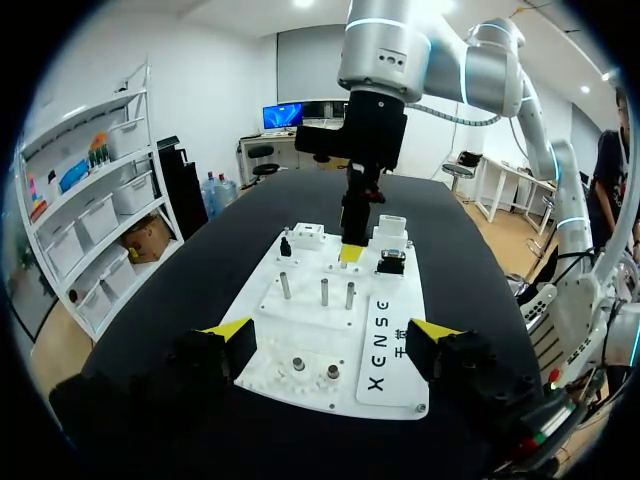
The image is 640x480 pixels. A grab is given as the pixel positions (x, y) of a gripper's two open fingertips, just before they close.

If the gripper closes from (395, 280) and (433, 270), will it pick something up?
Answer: No

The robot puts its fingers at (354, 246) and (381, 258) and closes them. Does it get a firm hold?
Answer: No

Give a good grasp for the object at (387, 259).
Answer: [[365, 263], [415, 274]]

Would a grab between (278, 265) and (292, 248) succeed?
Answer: Yes

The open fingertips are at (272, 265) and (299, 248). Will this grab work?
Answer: Yes

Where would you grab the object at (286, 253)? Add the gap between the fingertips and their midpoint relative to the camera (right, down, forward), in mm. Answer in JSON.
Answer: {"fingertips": [[274, 258], [298, 254]], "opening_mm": 38, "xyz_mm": [-68, 19, 326]}

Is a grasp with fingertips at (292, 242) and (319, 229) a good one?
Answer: Yes

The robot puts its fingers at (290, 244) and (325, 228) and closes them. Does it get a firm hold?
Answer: Yes

